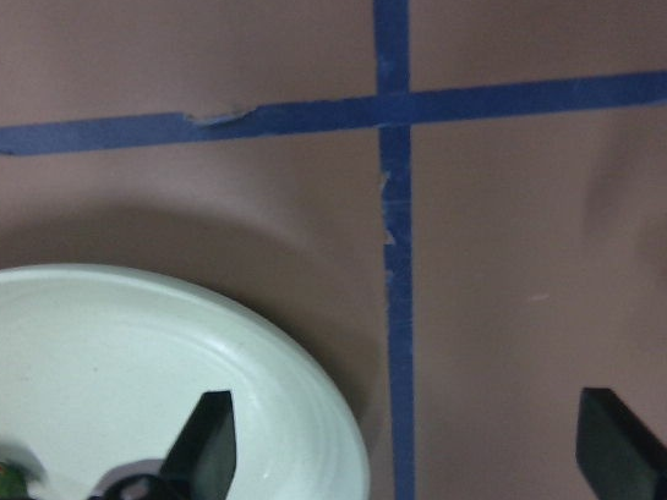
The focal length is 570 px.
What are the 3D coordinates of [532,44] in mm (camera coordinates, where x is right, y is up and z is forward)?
(56, 58, 160)

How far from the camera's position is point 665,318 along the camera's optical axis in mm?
206

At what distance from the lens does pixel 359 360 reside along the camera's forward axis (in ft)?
0.727

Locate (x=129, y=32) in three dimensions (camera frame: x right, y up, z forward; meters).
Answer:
(-0.057, 0.061, 0.165)

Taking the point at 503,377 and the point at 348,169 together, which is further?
the point at 503,377

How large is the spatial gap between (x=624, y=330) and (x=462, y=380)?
0.064 m

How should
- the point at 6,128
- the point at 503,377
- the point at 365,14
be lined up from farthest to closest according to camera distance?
1. the point at 503,377
2. the point at 6,128
3. the point at 365,14

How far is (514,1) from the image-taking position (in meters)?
0.155

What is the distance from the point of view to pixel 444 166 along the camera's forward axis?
180mm

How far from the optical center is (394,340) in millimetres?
216

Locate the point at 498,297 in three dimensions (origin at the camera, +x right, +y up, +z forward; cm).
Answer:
(6.0, -1.7, 20.4)

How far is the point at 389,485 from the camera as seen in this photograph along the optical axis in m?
0.260

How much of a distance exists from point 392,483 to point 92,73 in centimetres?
20.5

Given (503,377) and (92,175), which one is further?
(503,377)

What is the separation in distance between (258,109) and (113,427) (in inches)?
5.78

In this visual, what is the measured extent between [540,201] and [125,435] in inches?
7.37

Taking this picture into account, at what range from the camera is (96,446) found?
242 millimetres

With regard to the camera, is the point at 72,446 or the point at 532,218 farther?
the point at 72,446

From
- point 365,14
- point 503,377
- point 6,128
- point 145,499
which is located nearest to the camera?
point 145,499

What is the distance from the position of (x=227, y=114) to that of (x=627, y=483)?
0.466 ft

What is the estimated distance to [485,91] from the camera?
0.551ft

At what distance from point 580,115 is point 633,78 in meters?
0.017

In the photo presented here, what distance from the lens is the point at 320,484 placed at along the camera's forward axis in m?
0.239
